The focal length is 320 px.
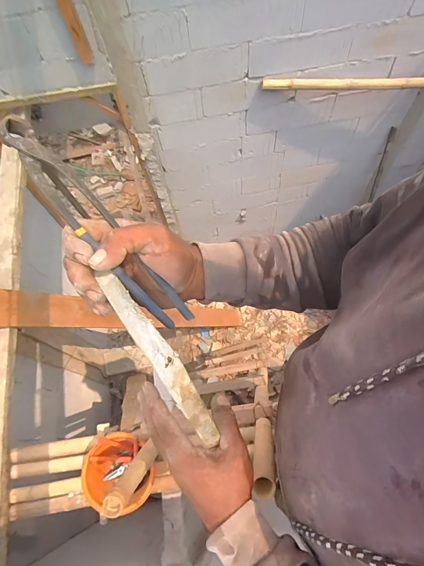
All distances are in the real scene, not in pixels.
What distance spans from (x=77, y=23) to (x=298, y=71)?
1.236 meters

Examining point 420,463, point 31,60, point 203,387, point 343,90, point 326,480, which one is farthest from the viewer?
point 343,90

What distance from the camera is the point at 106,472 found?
1.235 metres

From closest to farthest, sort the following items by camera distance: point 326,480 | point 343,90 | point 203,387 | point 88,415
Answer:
1. point 326,480
2. point 203,387
3. point 343,90
4. point 88,415

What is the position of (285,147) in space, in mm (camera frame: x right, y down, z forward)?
(585, -1066, 2565)

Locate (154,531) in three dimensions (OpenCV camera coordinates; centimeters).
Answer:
(-30.1, 130.2, 165.8)

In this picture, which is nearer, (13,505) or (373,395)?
(373,395)

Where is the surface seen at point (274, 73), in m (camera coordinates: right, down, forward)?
(0.375, -1.241, 1.954)

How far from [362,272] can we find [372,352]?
0.091 m

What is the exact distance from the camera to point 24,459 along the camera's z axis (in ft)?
4.445

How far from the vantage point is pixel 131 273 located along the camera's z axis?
34.6 cm

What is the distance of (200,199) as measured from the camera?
2.900 metres

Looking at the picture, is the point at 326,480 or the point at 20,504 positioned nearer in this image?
the point at 326,480

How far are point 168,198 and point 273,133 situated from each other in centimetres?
98.6

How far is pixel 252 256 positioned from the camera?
1.180 ft

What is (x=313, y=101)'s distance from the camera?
2227mm

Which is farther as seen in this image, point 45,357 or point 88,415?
point 88,415

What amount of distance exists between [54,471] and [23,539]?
2.698 ft

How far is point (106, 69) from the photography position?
5.775 ft

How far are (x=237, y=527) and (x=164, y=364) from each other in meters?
0.202

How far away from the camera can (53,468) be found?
1327mm

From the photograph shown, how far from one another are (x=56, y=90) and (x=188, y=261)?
198.7cm

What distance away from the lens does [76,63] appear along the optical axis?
1710 mm
